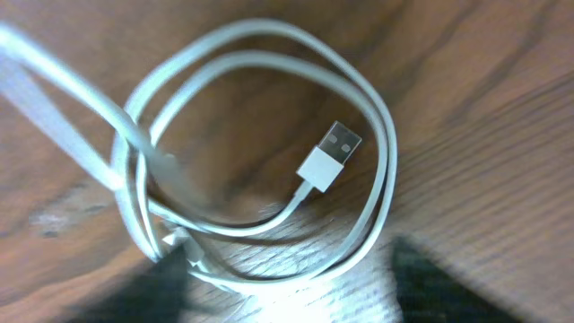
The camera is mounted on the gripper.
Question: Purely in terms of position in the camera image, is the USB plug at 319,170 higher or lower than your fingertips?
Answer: The USB plug at 319,170 is higher in the camera image.

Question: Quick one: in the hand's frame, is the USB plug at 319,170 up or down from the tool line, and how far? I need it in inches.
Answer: Move the gripper 0.8 in up.

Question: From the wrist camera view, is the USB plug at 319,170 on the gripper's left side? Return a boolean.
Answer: False

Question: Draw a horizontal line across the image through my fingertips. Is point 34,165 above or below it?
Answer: Point 34,165 appears above the fingertips in the image.

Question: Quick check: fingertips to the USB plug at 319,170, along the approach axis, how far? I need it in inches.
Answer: 1.2 in more.

